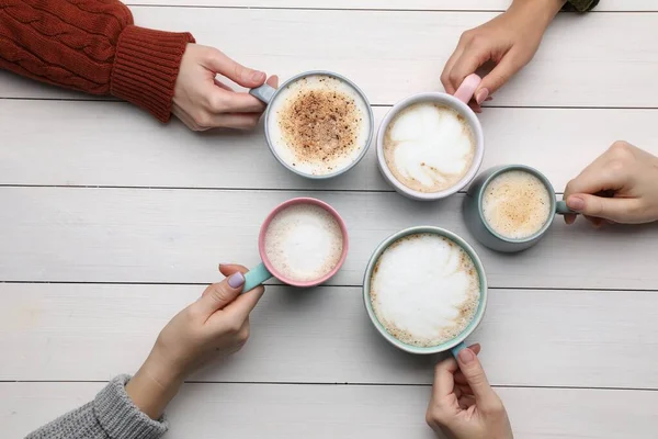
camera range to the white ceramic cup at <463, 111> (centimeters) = 86
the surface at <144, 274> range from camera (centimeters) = 90
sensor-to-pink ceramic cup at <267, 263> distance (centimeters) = 82
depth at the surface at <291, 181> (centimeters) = 90
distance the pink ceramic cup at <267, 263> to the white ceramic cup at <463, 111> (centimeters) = 23
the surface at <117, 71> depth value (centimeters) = 88
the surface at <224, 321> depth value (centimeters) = 81
